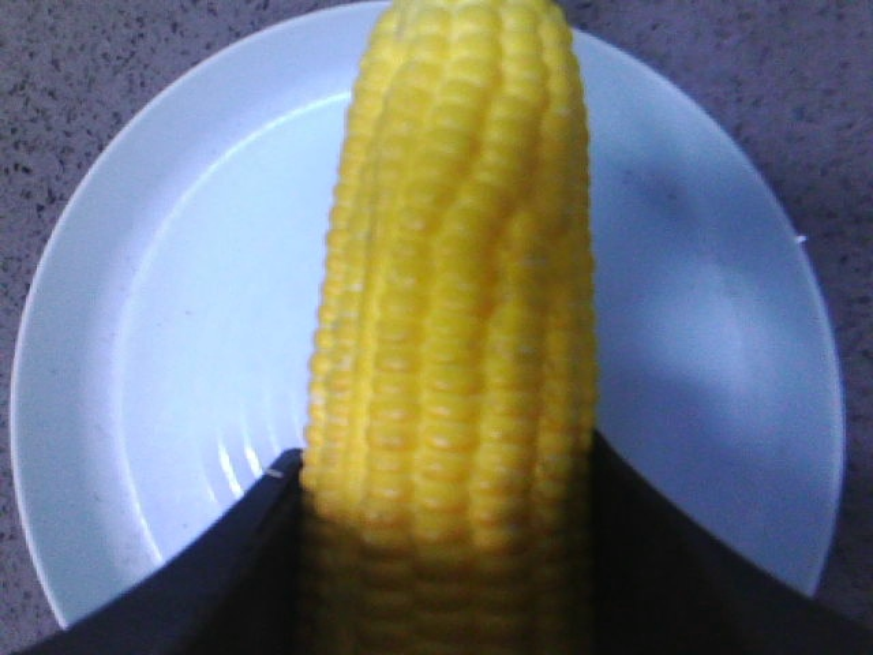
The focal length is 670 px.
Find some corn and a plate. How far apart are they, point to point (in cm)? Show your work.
Corn: at (446, 545), depth ≈ 8.6 cm
Plate: at (165, 340), depth ≈ 17.6 cm
Gap across the image ≈ 7.5 cm
Depth gap = 17.6 - 8.6 = 9.0 cm
Straight-line distance = √(gap across the image² + depth gap²) = √(7.5² + 9.0²) = 11.7 cm
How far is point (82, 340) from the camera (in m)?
0.169
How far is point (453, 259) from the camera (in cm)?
9.1
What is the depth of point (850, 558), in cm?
14.9
